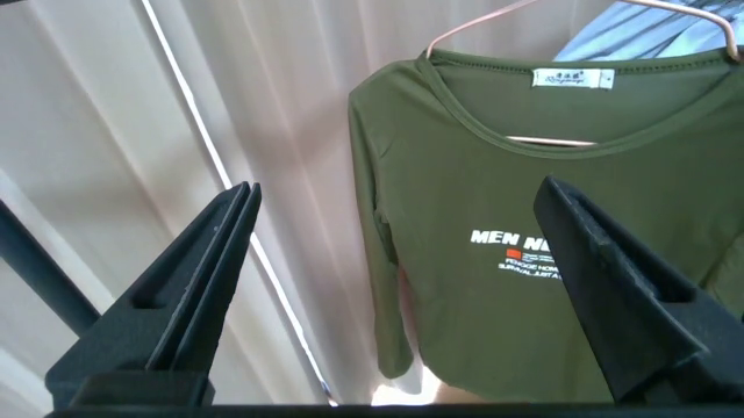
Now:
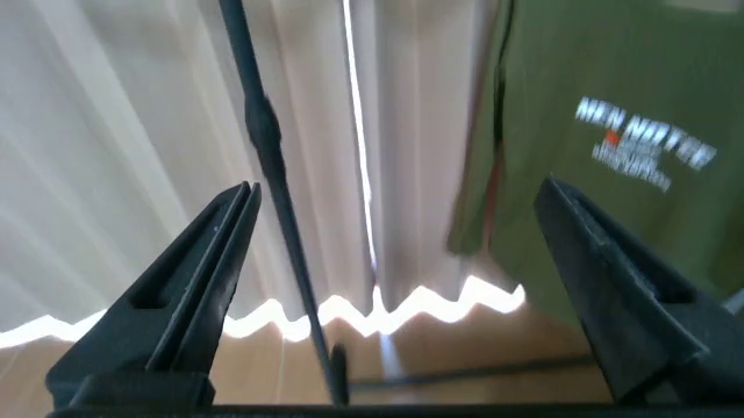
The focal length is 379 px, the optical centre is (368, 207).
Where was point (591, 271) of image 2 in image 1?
on the gripper
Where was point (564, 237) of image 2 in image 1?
on the gripper
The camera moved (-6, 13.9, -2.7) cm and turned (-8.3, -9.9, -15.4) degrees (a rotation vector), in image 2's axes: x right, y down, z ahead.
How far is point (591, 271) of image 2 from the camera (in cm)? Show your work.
In image 1: it moves with the camera, so can't triangulate
Estimated depth: about 11.4 cm
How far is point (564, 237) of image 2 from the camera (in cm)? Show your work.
In image 1: it moves with the camera, so can't triangulate
Estimated depth: about 12.5 cm
